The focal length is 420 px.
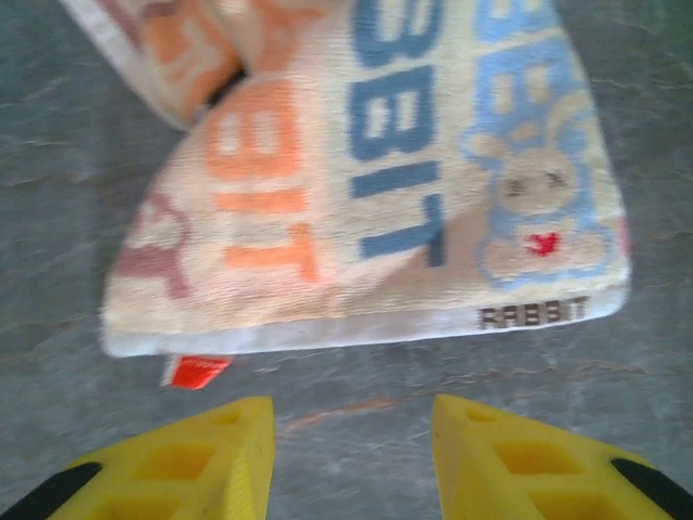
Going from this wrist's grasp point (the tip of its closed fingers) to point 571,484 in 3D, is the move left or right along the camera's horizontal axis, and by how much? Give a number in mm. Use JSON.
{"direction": "right", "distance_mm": 30}

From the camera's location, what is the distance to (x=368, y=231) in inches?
7.13

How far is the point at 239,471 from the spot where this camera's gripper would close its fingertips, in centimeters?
3.1

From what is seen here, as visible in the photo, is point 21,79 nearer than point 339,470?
No

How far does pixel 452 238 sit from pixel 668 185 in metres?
0.096

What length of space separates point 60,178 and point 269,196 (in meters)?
0.136

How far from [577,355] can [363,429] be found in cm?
10.2

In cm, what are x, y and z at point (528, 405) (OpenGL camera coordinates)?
(8.0, -6.7, -18.8)

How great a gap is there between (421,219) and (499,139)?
4.6 centimetres

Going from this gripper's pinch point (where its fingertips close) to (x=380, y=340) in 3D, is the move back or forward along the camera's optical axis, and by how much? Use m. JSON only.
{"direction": "forward", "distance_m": 0.096}

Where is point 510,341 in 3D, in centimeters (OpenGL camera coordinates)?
(7.2, -3.8, -18.9)

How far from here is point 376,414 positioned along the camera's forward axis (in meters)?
0.198

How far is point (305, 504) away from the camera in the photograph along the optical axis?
8.01 inches

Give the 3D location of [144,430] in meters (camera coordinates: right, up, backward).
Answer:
(-0.107, -0.090, -0.217)

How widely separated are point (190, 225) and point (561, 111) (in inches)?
6.37

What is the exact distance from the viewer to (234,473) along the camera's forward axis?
0.214 ft

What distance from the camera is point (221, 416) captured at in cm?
8.1

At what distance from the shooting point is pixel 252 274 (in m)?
0.192

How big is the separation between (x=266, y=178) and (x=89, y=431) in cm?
17.1

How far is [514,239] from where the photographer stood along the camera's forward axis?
0.171 metres

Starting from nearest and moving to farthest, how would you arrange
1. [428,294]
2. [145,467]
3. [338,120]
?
[145,467], [338,120], [428,294]

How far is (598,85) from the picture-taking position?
0.604 feet

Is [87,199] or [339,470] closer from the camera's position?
[339,470]

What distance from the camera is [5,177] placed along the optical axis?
23.0 cm

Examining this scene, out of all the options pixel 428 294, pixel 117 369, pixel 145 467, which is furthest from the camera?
pixel 117 369

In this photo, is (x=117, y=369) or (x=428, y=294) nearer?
(x=428, y=294)

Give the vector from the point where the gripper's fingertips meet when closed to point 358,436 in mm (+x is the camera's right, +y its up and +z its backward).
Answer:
(3, -50, -106)
